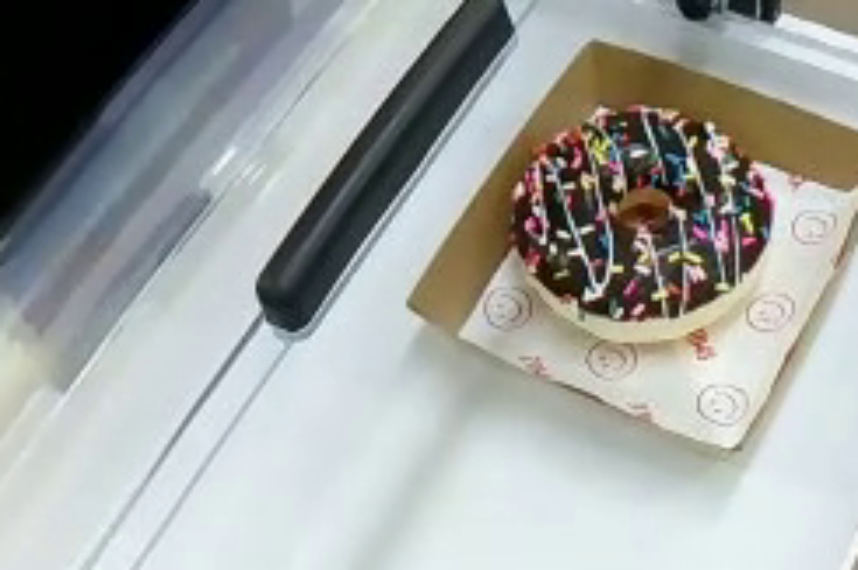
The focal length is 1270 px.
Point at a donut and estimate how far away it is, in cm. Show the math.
Location: (639, 215)
Opposite edges: (555, 138), (730, 313)
Size in pixels = √((730 − 555)² + (313 − 138)²) = 247 px
Actual size ≈ 9.2 cm
Depth = focal length × actual size ÷ size in pixels = 1270 × 9.2 ÷ 247 = 47.3 cm
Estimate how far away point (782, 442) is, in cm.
43.3
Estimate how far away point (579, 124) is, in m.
0.495
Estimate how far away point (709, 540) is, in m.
0.416
